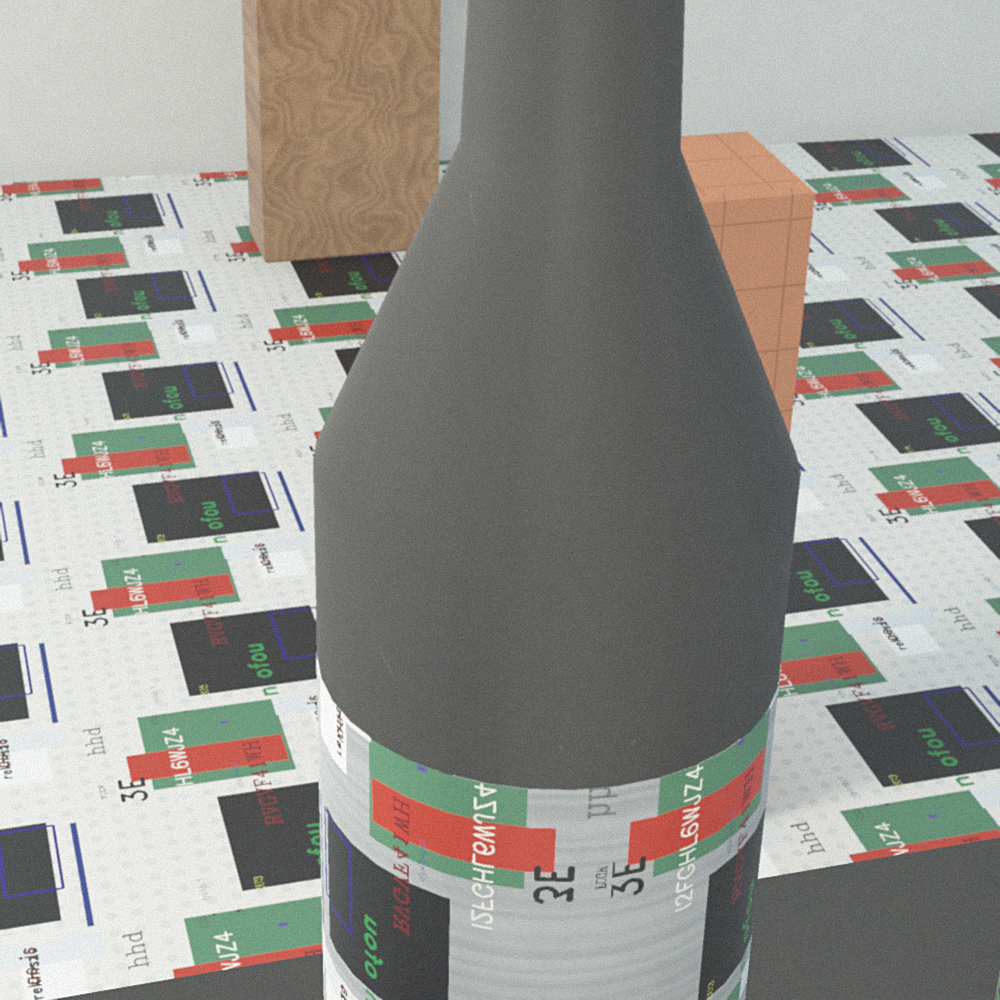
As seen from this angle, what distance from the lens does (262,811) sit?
1.859m

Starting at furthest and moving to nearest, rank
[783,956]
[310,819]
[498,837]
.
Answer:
[310,819] > [783,956] > [498,837]

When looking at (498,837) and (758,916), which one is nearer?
(498,837)

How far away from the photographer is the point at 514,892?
32.7cm

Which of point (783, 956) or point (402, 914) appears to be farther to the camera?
point (783, 956)

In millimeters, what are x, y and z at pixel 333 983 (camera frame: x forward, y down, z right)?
(367, 84, -29)

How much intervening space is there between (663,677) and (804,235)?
4.291 ft

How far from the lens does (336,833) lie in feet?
1.141

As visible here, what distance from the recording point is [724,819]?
335 millimetres

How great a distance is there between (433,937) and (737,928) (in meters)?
0.053

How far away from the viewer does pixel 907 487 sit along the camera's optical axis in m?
2.399

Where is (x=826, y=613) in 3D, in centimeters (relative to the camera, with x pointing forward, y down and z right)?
(216.3, 11.5, 33.2)

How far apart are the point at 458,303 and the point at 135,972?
4.796 ft

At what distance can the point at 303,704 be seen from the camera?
2.002 metres

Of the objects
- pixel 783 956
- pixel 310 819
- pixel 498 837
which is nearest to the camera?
pixel 498 837

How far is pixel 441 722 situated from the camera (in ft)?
1.036

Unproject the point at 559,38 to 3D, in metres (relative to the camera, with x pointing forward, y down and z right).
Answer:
(0.284, -0.062, 0.008)

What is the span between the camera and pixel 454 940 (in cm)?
33.5

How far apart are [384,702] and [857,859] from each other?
1.560 m

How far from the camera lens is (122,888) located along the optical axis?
176.5cm

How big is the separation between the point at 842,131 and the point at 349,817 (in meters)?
3.161
